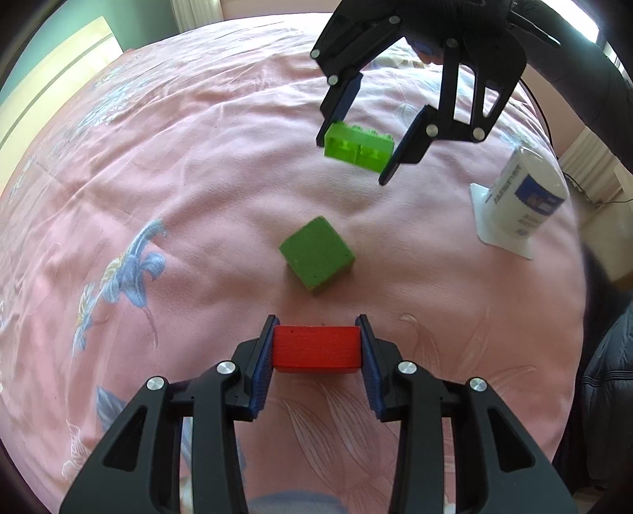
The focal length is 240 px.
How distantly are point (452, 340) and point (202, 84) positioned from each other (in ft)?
1.324

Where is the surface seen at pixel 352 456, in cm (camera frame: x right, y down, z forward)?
(1.7, 10.1, 9.5)

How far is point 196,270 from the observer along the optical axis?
0.139 metres

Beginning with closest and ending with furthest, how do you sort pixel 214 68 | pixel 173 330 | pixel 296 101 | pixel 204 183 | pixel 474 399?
pixel 474 399, pixel 173 330, pixel 204 183, pixel 296 101, pixel 214 68

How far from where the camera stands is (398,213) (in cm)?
15.7

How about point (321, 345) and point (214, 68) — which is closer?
point (321, 345)

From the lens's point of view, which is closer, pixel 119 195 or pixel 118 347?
pixel 118 347

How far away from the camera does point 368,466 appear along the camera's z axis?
92 millimetres

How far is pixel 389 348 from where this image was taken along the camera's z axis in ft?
0.299

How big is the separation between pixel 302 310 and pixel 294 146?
5.18 inches

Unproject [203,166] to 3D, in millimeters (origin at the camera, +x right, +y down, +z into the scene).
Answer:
(-95, -79, 172)

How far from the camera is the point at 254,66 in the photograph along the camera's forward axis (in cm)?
25.6

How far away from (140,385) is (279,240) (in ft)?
0.438

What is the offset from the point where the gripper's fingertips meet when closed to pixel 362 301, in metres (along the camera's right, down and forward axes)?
(0.025, -0.013, 0.004)

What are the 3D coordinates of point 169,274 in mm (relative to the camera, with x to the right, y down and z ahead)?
(-96, 8, 134)

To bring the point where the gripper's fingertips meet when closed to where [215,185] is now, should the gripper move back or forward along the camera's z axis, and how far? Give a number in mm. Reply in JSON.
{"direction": "forward", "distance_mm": 32}

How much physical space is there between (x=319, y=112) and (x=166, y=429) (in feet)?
0.829

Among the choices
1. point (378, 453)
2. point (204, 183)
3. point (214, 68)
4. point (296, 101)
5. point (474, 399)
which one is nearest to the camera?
point (474, 399)

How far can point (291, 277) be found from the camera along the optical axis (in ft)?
0.465

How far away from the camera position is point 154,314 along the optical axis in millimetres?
123

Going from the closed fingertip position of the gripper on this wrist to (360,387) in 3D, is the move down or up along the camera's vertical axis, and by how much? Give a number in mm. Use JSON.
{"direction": "down", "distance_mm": 31}

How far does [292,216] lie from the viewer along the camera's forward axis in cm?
15.8

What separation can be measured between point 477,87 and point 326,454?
21.3 cm

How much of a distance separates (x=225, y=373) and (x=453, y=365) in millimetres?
118

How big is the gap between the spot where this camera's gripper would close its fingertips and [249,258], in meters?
0.059

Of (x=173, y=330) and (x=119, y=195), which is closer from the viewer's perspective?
(x=173, y=330)

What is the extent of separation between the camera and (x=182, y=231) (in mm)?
146
